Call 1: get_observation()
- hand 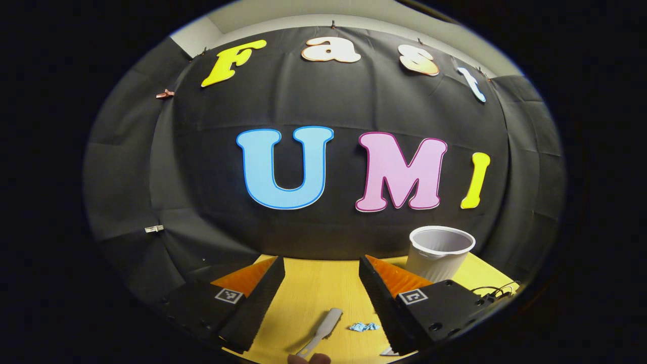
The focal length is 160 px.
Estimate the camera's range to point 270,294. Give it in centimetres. Around 9.4 cm
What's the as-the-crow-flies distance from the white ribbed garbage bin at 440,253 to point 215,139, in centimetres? Around 76.3 cm
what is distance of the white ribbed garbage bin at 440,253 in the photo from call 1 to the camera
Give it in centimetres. Around 27.6 cm
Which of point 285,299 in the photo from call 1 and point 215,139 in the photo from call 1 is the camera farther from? Point 215,139 in the photo from call 1
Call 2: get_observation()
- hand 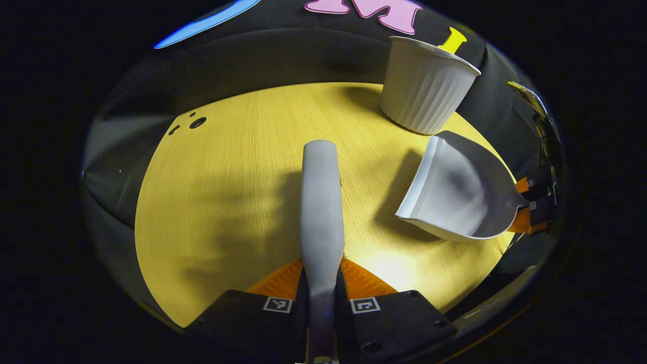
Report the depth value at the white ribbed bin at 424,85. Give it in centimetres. Around 19.4 cm
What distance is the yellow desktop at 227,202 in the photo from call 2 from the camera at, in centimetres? Around 19.8 cm
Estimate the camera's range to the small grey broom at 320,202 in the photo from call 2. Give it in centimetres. Around 11.6 cm
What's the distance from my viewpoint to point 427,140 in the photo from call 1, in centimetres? Around 44.4 cm
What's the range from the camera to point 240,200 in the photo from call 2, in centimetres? Around 20.2 cm
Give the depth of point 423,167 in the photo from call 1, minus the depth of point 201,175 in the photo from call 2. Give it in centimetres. 24.6 cm
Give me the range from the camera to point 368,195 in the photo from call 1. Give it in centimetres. Around 49.3 cm
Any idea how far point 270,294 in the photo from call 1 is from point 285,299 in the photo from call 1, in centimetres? Around 41.9 cm
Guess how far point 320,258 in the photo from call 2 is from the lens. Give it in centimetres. Around 9.9 cm
